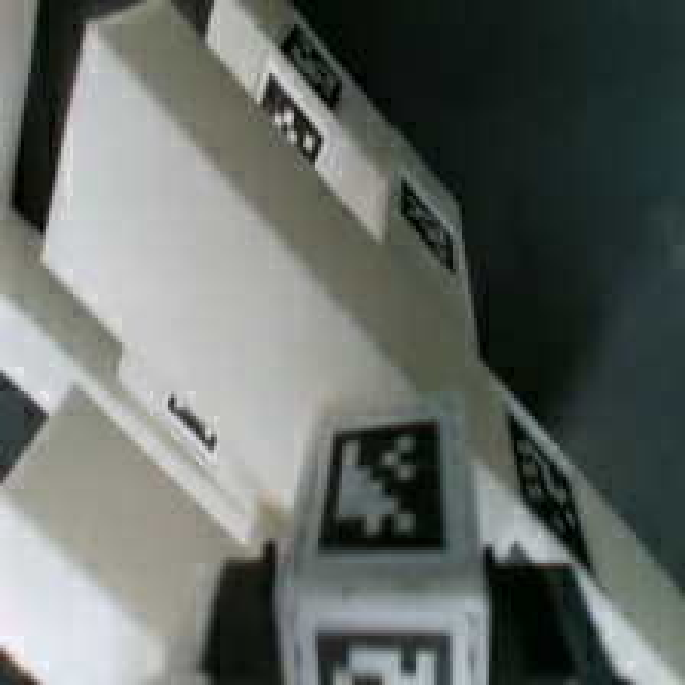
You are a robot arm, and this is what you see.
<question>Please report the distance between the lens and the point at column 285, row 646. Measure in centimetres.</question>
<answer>It's 7cm away.</answer>
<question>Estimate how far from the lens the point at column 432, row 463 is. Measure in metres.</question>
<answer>0.08m.</answer>
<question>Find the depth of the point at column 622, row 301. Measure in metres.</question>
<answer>0.19m, roughly.</answer>
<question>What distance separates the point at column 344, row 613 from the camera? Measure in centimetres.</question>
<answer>Looks like 7cm.</answer>
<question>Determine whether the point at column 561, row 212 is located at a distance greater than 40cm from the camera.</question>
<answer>No</answer>
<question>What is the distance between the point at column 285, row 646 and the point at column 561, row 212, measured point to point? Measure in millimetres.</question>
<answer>Estimated: 155mm.</answer>
